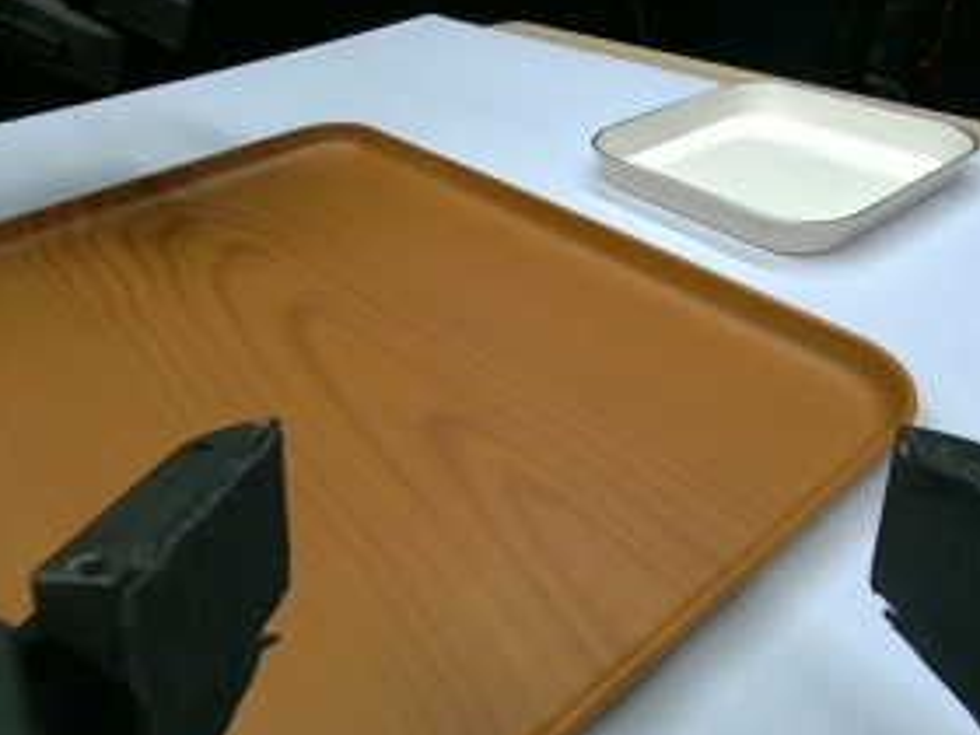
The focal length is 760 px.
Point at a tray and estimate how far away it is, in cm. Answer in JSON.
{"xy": [778, 162], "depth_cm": 39.6}
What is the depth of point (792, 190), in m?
0.373
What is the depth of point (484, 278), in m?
0.324
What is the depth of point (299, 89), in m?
0.545
